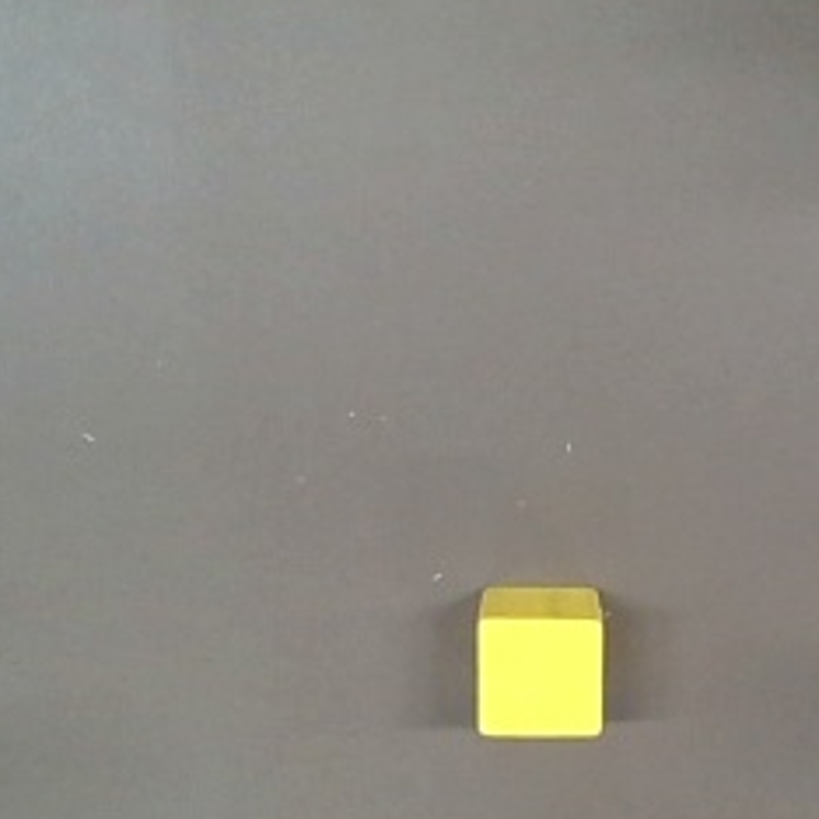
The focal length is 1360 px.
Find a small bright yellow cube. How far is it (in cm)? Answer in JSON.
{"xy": [537, 631], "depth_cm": 53.3}
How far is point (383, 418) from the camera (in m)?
0.57
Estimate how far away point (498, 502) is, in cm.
57.3
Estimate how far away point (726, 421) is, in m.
0.57
